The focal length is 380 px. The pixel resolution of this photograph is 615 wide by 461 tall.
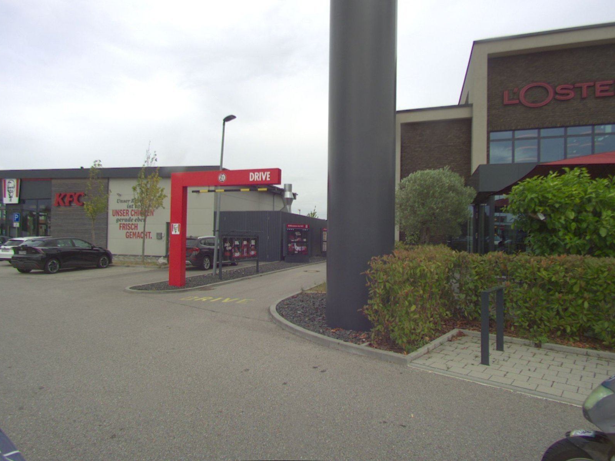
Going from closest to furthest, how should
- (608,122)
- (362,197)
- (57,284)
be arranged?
(362,197)
(57,284)
(608,122)

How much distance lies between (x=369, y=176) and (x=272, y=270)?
11314mm

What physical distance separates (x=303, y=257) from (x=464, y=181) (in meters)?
13.7

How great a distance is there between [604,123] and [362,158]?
48.1 ft

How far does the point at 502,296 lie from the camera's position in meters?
5.76

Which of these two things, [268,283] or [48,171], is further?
[48,171]

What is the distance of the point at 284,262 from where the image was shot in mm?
22227

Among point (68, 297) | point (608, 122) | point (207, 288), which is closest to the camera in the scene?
point (68, 297)

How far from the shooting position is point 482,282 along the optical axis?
5788 mm

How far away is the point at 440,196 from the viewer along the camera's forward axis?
32.7 feet

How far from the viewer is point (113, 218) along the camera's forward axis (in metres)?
26.3

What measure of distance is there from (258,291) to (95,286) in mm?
5450

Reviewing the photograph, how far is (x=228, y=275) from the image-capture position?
14.7 meters

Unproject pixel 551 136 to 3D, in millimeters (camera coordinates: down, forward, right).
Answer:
(-3780, 16398, 9974)

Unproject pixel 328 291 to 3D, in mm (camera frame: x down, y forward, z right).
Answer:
(1525, 9877, 528)

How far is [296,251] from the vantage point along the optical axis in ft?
74.5

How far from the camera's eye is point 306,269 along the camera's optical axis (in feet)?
62.2

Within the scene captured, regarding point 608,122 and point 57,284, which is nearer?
point 57,284

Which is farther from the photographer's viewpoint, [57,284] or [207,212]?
[207,212]

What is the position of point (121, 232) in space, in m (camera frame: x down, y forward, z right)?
(0.11, 25.98, -12.96)

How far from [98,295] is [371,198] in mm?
7553

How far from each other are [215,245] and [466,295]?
10.5m

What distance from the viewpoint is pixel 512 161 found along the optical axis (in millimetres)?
12640
